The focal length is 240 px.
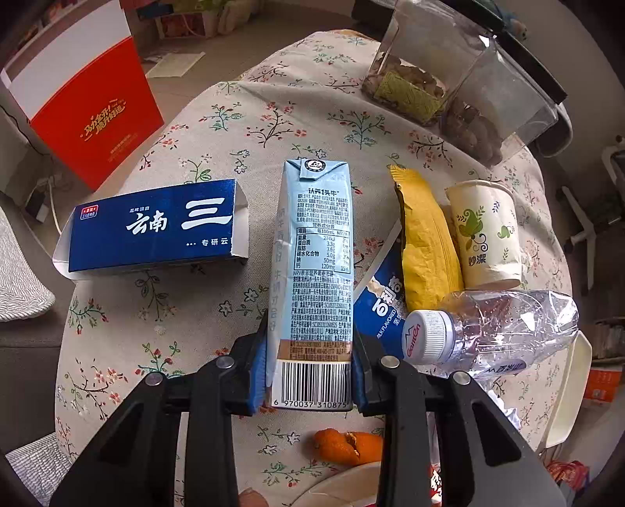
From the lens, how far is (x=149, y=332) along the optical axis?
0.435 feet

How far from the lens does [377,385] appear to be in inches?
2.75

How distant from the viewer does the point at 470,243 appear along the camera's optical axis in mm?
151

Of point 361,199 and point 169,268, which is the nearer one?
point 169,268

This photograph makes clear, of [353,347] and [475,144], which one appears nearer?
[353,347]

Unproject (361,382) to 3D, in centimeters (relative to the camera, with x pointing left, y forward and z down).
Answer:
(-1.8, 7.3, 4.2)

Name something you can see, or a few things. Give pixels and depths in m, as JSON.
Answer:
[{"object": "light blue milk carton", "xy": [315, 269], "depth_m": 0.095}, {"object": "paper cup", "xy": [486, 230], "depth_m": 0.141}, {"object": "orange peel", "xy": [348, 447], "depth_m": 0.115}, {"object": "dark blue box", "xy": [156, 226], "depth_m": 0.097}, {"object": "yellow wrapper", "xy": [426, 242], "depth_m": 0.137}, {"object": "flowered tablecloth", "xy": [164, 312], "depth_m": 0.138}]

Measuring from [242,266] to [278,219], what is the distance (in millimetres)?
62

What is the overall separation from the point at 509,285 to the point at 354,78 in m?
0.259

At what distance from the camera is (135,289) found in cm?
13.7

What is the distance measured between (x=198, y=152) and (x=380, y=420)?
25.1cm

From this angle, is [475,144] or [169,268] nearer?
[169,268]

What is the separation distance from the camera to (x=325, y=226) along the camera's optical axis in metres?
0.100

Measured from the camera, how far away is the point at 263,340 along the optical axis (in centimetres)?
9.2

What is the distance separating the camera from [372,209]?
0.581 ft

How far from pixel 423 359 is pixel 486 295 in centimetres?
6.3

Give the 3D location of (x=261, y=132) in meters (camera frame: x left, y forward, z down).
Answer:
(0.039, 0.183, -0.107)

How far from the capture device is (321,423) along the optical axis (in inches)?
5.29
